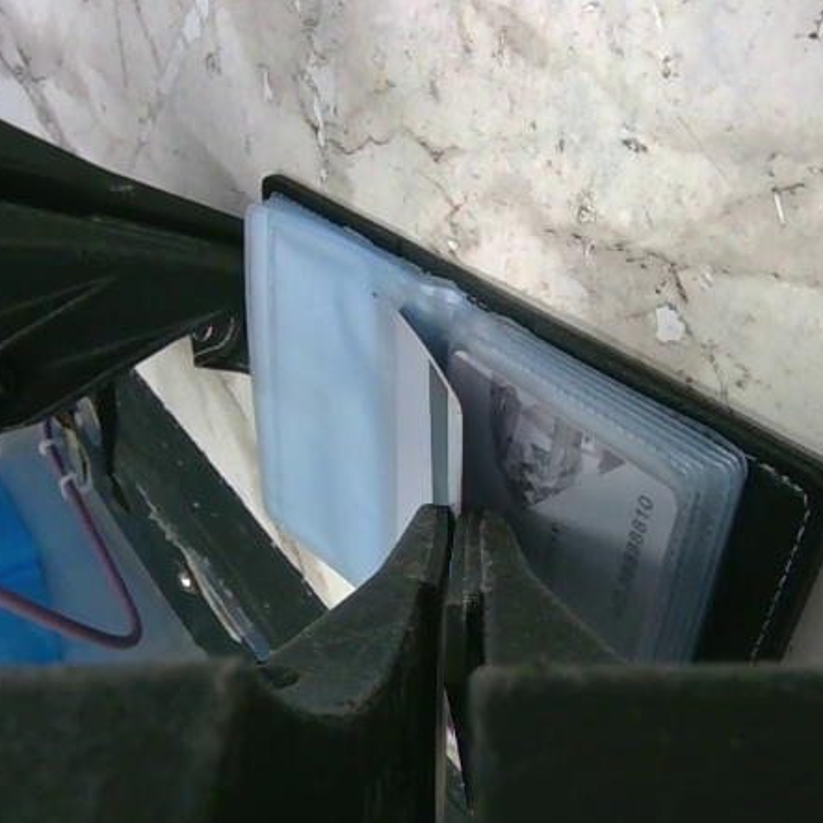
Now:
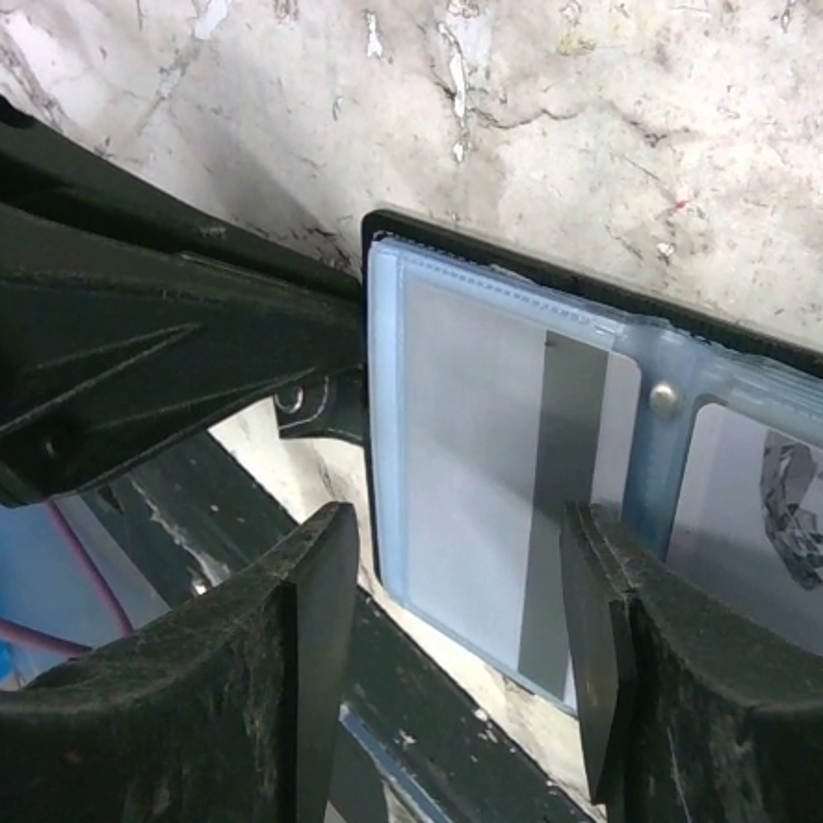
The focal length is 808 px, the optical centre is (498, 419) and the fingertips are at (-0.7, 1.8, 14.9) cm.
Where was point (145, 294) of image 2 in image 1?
[62, 254]
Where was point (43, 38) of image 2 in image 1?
[66, 98]
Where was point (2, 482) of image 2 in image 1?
out of view
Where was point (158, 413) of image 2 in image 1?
[92, 354]
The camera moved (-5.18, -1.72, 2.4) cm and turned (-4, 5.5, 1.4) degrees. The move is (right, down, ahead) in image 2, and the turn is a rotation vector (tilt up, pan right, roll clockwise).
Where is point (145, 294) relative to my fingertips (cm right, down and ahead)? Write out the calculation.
In image 1: (62, 254)
Lens distortion: small
Corrected for the turn = (62, 254) rotated by (4, -5.5, -1.4) degrees = (-58, 195)
Parallax in x = -58 - 145 = -203 px
Pixels from centre = -58 - 498 = -556 px
Depth = (focal length * move right - pixels from centre * move ahead) / parallax = (808 * (-5.18) - (-556) * 2.4) / (-203) = (-4185.44 - (-1334.4)) / (-203) = -2851.04 / (-203) = 14.0 cm
Right of the camera = (x - centre x) * depth / focal length = (145 - 498) * 14.0 / 808 = -6.1 cm
Down from the camera = (y - centre y) * depth / focal length = (294 - 419) * 14.0 / 808 = -2.2 cm
From the fingertips = (right, down, depth) - fingertips = (-6.1, -2.2, 14.0) - (-0.7, 1.8, 14.9) = (-5.4, -4.0, -0.9) cm
Between the fingers? no
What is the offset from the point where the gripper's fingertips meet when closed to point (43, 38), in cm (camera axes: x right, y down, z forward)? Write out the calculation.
In image 1: (66, 98)
Lens distortion: small
Corrected for the turn = (66, 98) rotated by (4, -5.5, -1.4) degrees = (-65, 21)
Parallax in x = -65 - 43 = -108 px
Pixels from centre = -65 - 498 = -563 px
Depth = (focal length * move right - pixels from centre * move ahead) / parallax = (808 * (-5.18) - (-563) * 2.4) / (-108) = (-4185.44 - (-1351.2)) / (-108) = -2834.24 / (-108) = 26.2 cm
Right of the camera ~ -14.9 cm
Down from the camera ~ -12.6 cm
From the fingertips = (right, down, depth) - fingertips = (-14.9, -12.6, 26.2) - (-0.7, 1.8, 14.9) = (-14.2, -14.4, 11.3) cm
Between the fingers? no
